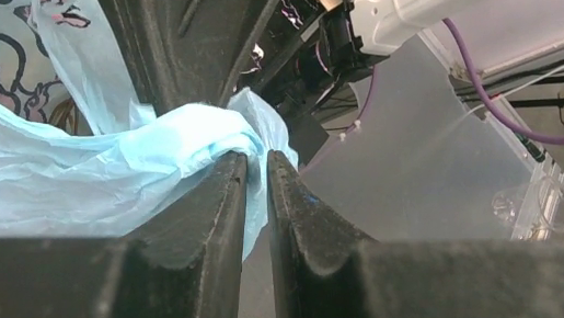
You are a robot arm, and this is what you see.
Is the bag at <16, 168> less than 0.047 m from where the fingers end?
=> No
